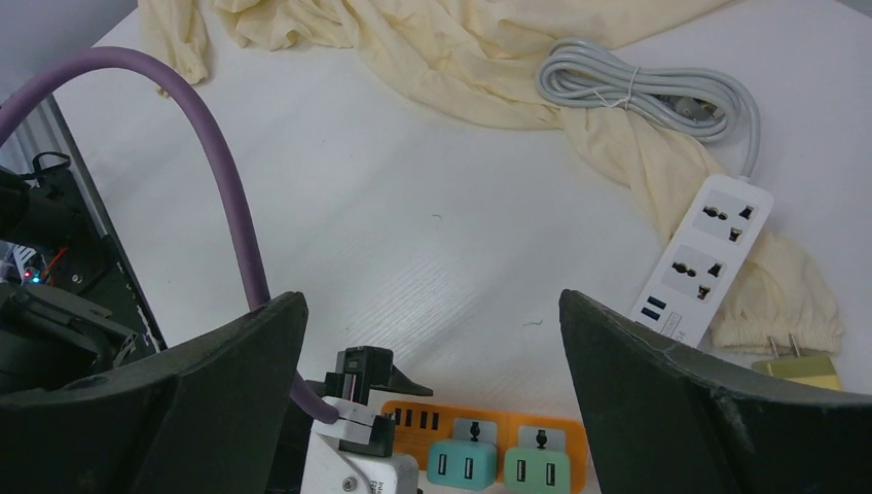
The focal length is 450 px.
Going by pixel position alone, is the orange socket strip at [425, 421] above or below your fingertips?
below
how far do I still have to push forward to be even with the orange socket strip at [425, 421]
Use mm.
33
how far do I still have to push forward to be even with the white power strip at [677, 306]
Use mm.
89
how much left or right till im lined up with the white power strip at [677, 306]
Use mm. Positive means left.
-178
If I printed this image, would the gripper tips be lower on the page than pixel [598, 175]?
yes
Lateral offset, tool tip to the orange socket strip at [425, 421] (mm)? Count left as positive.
5
